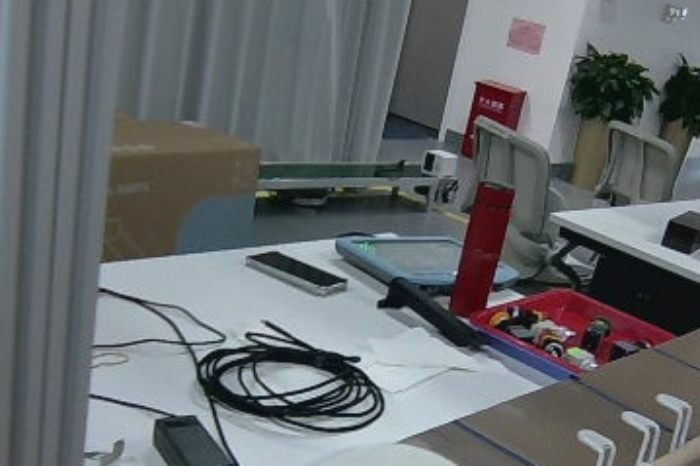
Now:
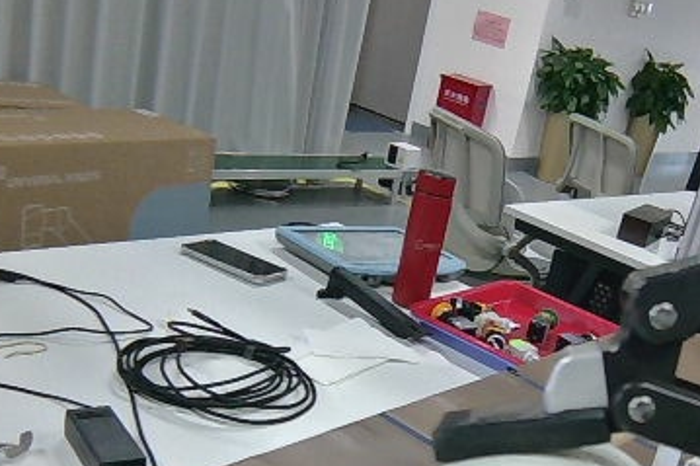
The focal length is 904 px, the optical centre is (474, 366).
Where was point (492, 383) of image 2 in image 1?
[556, 391]
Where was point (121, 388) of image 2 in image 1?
[201, 398]
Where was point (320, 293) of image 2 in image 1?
[381, 303]
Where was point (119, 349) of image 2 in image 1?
[198, 360]
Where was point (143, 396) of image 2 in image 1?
[222, 405]
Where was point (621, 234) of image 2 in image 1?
[666, 242]
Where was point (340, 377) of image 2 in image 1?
[405, 385]
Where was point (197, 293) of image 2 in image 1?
[266, 304]
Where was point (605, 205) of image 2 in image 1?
[649, 212]
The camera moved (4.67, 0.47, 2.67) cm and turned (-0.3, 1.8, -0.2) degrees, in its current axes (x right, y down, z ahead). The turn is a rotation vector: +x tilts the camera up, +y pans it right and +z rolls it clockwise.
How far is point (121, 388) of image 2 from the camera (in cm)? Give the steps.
Match in image 1: (201, 398)
Lens distortion: small
With the camera's turn undone = (201, 398) rotated by (0.3, -1.8, 0.2) degrees = (170, 393)
Parallax in x = 170 - 121 = 49 px
Pixels from centre = 170 - 474 = -304 px
Depth = (focal length * move right - pixels from centre * move ahead) / parallax = (904 * 4.67 - (-304) * 2.67) / 49 = (4221.68 - (-811.68)) / 49 = 5033.36 / 49 = 102.7 cm
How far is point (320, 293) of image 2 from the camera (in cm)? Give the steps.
Match in image 1: (381, 303)
Lens distortion: small
With the camera's turn undone = (381, 303) rotated by (0.3, -1.8, 0.2) degrees = (352, 298)
Parallax in x = 352 - 320 = 32 px
Pixels from centre = 352 - 474 = -122 px
Depth = (focal length * move right - pixels from centre * move ahead) / parallax = (904 * 4.67 - (-122) * 2.67) / 32 = (4221.68 - (-325.74)) / 32 = 4547.42 / 32 = 142.1 cm
